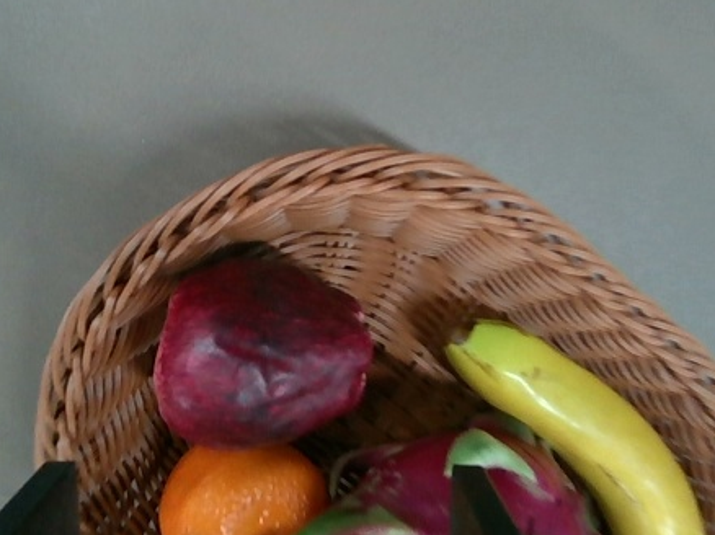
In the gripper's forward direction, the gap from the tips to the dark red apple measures 5 cm.
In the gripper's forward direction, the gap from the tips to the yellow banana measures 10 cm.
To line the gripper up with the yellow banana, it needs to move 10 cm to the right.
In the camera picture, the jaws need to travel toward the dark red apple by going up.
